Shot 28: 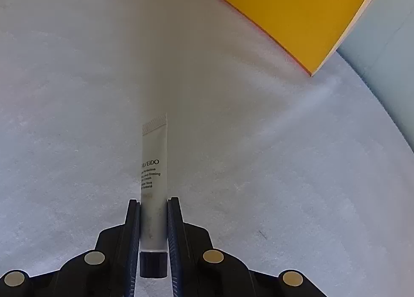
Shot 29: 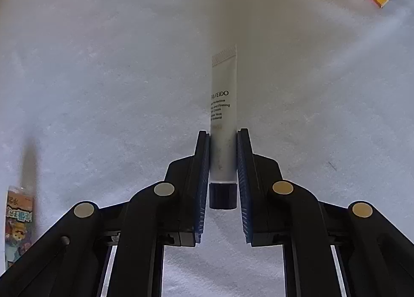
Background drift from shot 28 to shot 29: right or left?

Right.

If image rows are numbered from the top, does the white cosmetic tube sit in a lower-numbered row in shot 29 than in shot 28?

Yes.

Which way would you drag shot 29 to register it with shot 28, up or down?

Down.

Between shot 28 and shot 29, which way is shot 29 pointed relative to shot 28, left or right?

Left.

